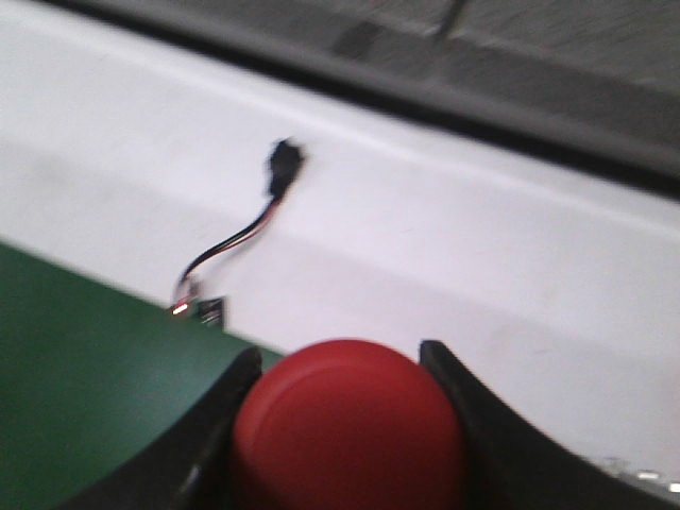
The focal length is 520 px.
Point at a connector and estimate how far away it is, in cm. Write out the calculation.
Pixel: (287, 159)
Opposite edges: (269, 192), (295, 145)
Span in the image = √((295 − 269)² + (192 − 145)²) = 54 px
Physical span ≈ 3.5 cm
Distance from the camera = focal length × physical span / span in the image = 520 × 3.5 / 54 = 33.7 cm
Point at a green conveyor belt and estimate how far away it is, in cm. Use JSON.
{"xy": [100, 369], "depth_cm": 25.1}
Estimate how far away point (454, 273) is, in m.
0.321
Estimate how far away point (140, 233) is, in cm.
35.0
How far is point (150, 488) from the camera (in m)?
0.064
